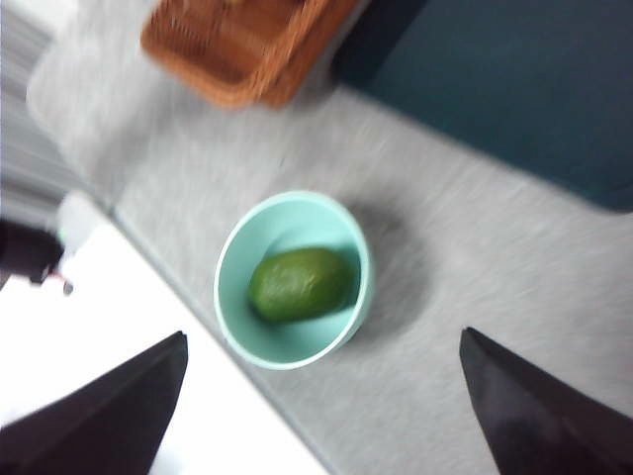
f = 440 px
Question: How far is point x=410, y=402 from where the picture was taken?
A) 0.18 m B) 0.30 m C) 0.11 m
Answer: B

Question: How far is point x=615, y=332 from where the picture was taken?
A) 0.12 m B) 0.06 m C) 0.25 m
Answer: C

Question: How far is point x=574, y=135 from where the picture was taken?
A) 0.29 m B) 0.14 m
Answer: A

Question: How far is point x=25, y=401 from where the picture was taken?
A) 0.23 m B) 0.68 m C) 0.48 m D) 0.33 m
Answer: C

